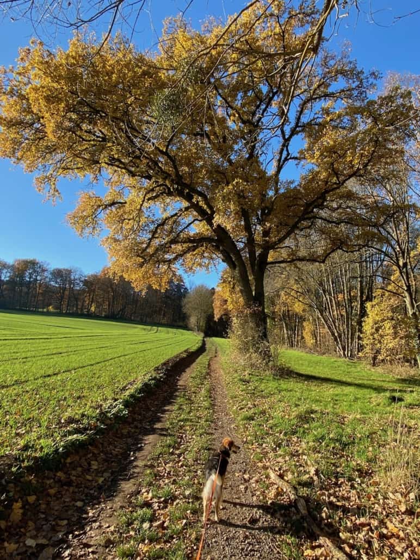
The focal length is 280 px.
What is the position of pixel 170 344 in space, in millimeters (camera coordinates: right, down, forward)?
(-4239, 6987, 30406)

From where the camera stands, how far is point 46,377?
10.2 metres

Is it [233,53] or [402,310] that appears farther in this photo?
[402,310]

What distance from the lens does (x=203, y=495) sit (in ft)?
11.2

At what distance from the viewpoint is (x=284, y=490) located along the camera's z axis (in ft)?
13.1

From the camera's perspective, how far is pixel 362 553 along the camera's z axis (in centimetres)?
291

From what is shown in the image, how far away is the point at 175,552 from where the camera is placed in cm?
302

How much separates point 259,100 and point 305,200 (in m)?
5.36

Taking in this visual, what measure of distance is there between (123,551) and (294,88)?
193 inches

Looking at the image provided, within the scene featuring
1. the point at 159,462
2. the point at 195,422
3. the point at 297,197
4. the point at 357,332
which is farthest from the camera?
the point at 357,332

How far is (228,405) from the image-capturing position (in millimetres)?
8445

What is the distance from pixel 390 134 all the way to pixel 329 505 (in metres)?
10.8

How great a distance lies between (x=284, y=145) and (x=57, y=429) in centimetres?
1310

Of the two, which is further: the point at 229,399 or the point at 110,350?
the point at 110,350

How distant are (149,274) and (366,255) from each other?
14.9 m

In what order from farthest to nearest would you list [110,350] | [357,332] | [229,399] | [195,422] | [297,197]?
[357,332]
[110,350]
[297,197]
[229,399]
[195,422]

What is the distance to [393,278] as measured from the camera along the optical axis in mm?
21312

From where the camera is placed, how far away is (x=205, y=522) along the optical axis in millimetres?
2787

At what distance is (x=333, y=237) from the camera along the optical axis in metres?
13.4

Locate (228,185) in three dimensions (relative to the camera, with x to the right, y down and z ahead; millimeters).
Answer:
(729, -3796, 11312)

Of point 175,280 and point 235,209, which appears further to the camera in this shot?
point 175,280

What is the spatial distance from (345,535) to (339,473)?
1.29 m

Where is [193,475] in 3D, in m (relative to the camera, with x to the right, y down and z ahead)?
(-0.26, 3.15, 4.55)
